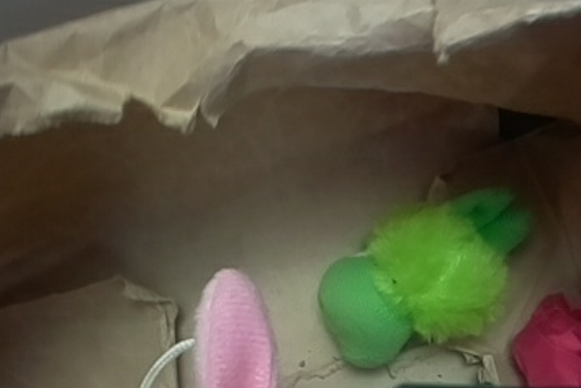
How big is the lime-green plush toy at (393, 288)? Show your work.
Actual size: about 6.5 cm
Opposite edges: (322, 312), (515, 248)
Apparent size = sqrt((515 - 322)^2 + (312 - 248)^2) = 203 px
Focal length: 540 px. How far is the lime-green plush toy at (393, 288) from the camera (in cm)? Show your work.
Distance = focal length * actual size / apparent size = 540 * 6.5 / 203 = 17.3 cm
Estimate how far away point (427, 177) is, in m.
0.209
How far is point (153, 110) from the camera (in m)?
0.103
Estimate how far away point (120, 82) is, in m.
0.103
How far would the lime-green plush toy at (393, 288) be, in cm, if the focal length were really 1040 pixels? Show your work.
Distance = focal length * actual size / apparent size = 1040 * 6.5 / 203 = 33.3 cm
